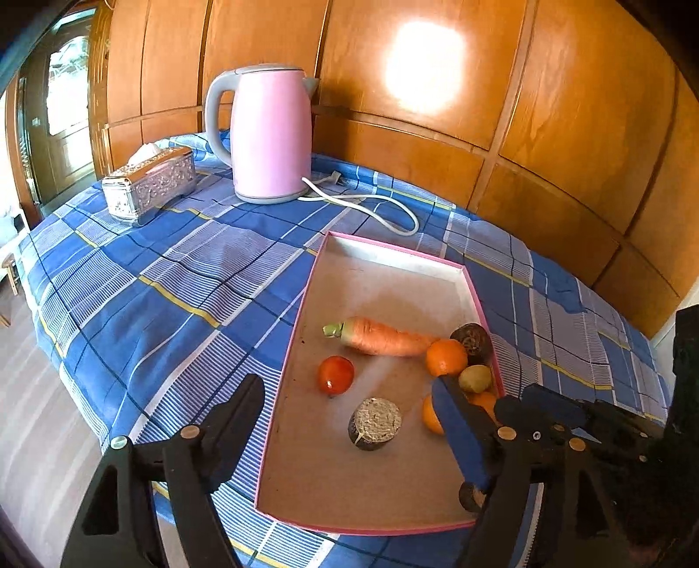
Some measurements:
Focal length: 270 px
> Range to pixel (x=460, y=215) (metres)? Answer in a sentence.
I'd say 0.506 m.
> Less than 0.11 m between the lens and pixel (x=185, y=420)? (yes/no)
no
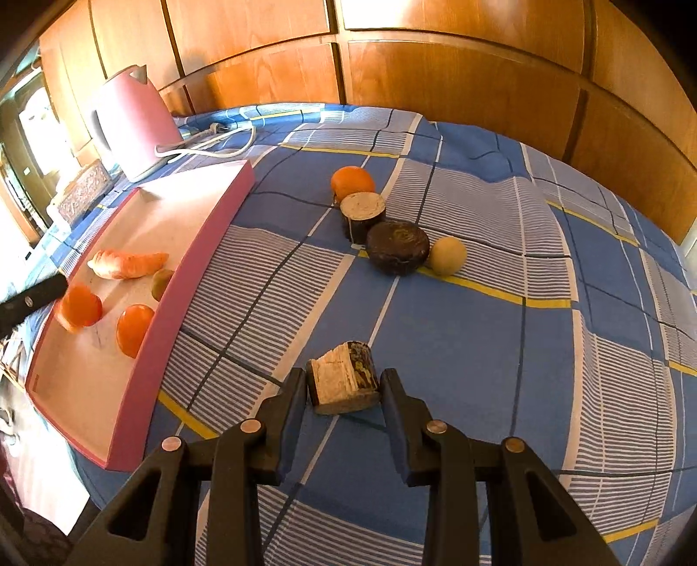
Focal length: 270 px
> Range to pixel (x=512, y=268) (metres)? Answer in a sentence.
I'd say 0.175 m.
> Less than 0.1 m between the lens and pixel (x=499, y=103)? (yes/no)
no
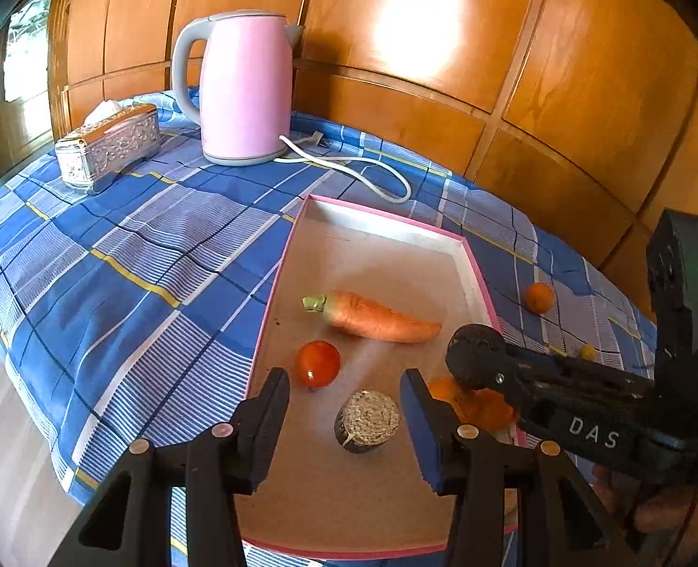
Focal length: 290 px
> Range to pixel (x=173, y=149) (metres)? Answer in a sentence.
I'd say 0.411 m.
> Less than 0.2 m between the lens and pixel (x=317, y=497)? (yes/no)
yes
